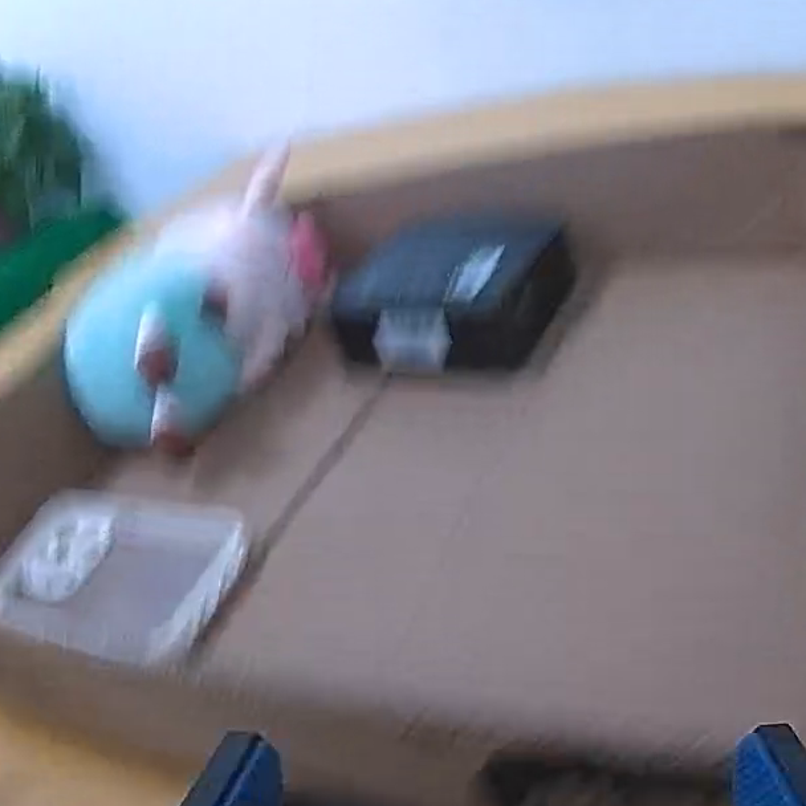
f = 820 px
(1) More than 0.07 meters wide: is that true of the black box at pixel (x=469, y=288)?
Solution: Yes
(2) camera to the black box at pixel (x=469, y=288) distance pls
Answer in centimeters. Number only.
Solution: 36.7
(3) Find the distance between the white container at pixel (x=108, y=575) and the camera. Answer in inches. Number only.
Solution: 13.7
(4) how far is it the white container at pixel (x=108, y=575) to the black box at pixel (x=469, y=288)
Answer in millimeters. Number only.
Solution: 215
